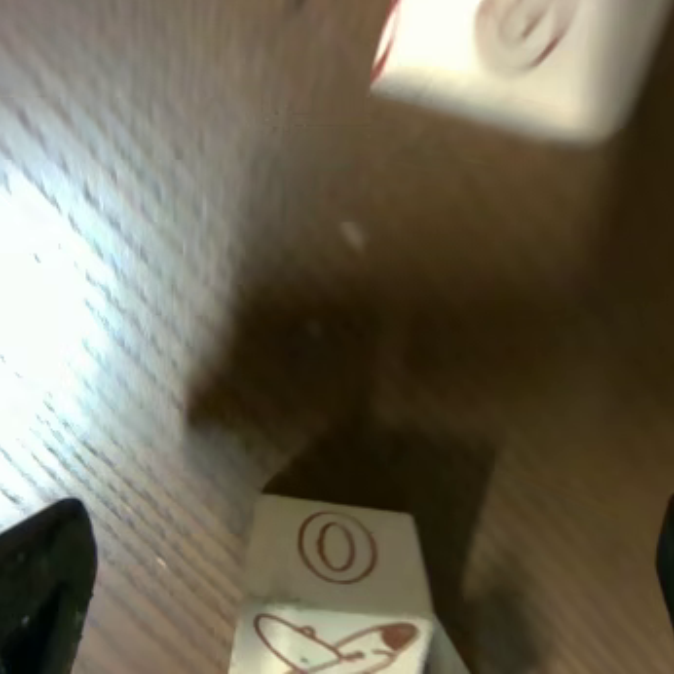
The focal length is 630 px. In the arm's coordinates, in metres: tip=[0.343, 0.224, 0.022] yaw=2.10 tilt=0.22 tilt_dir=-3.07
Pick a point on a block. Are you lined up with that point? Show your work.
Block: pixel (337, 618)
Spot straight below the gripper: (349, 465)
Offset right in the image ≈ -0.004 m
Offset up in the image ≈ -0.011 m
Image right, in the arm's axes = (cos(yaw), sin(yaw)) = (cos(2.10), sin(2.10)) = (-0.505, 0.863)
Image up, in the arm's axes = (-sin(yaw), cos(yaw)) = (-0.863, -0.505)
Move = offset right × image right + offset up × image up = -0.004 × (-0.505, 0.863) + (-0.011) × (-0.863, -0.505) = (0.012, 0.002) m
New position = tip + move = (0.343, 0.224) + (0.012, 0.002) = (0.355, 0.226) m
Length of the move = √(0.012² + 0.002²) = 0.012 m
Lined up (within 0.02 m)? 0.012 < 0.02, so yes
